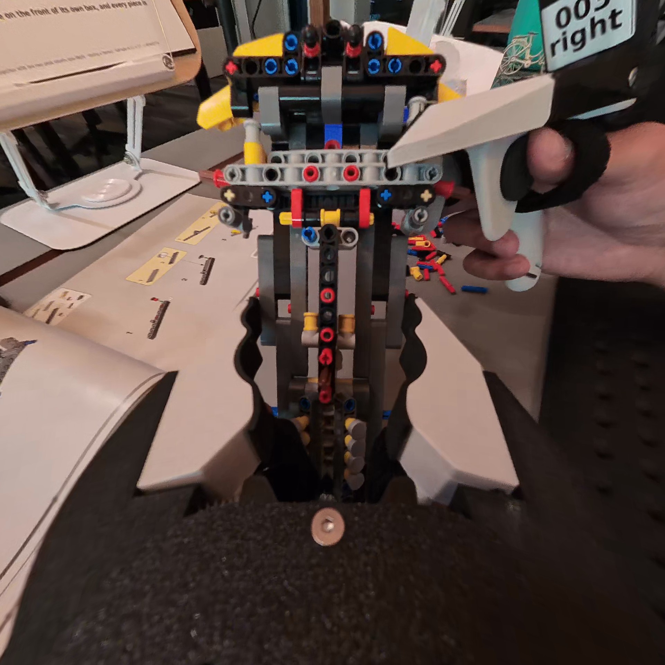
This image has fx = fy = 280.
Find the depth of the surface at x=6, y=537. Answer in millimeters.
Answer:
153
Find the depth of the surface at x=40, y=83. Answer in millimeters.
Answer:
242
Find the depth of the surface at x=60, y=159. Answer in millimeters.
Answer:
1443
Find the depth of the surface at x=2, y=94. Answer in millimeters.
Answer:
228
